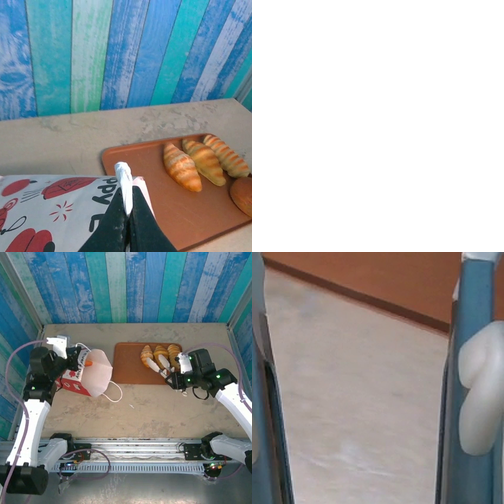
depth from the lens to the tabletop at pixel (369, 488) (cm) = 29.2
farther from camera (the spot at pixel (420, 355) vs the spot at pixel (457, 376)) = spot at pixel (420, 355)
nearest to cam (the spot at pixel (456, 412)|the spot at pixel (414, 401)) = spot at pixel (456, 412)
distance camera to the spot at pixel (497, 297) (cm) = 28.7
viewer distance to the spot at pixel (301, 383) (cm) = 31.9
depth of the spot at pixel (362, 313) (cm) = 31.1
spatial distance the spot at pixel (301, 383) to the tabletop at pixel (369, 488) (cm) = 8.5
